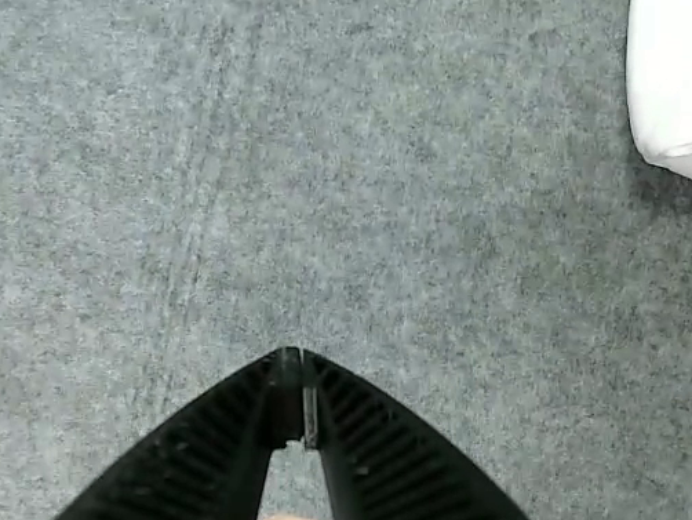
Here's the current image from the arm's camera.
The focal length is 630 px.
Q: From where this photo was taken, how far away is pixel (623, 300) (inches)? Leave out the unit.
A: 10.8
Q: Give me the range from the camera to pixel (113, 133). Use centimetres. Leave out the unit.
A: 27.2
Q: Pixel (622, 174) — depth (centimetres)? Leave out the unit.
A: 27.5
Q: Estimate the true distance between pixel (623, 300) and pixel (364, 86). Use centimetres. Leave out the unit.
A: 14.5
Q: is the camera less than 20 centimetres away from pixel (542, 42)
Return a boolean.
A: False
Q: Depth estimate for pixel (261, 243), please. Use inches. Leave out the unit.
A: 10.7
